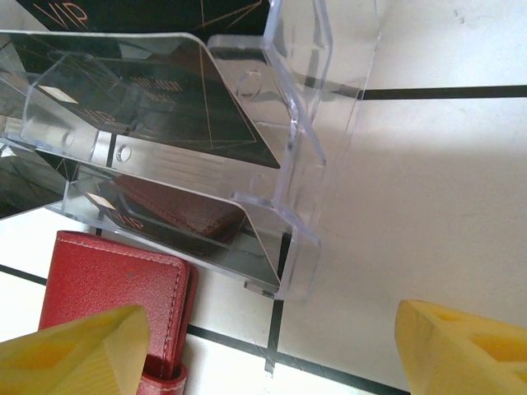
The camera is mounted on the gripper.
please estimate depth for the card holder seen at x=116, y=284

approximately 13.5 cm

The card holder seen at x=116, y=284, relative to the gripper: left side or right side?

left

